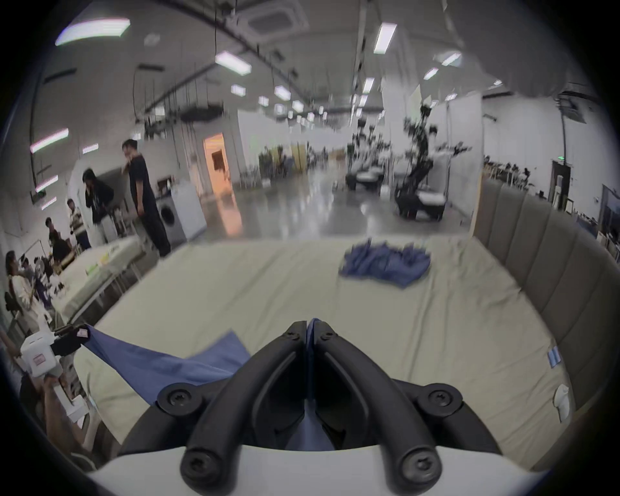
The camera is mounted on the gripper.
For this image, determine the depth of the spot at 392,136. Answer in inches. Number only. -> 183
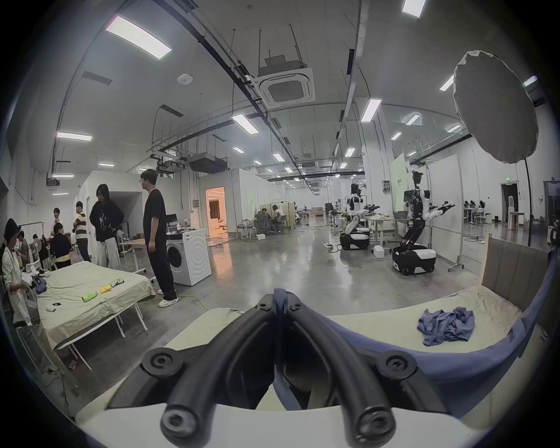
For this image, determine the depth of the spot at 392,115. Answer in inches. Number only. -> 197
